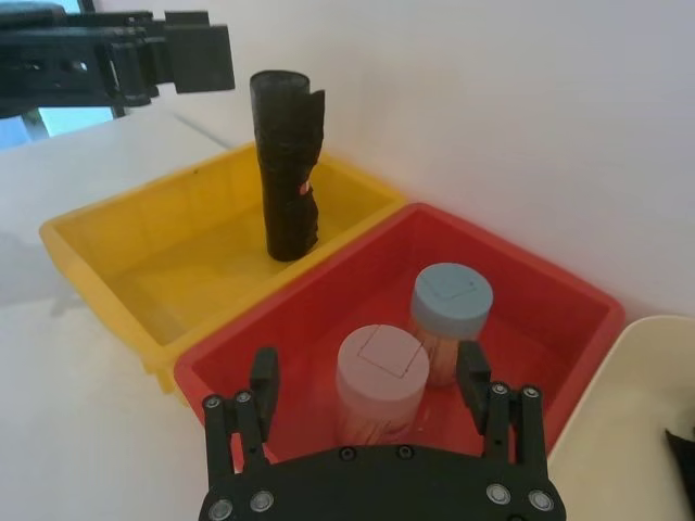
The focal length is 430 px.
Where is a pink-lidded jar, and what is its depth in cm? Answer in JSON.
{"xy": [381, 375], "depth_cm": 20.5}
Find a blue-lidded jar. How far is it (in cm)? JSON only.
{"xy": [452, 304], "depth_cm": 23.7}
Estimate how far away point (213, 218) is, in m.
0.393
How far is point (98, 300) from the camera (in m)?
0.272
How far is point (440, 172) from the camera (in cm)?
34.2
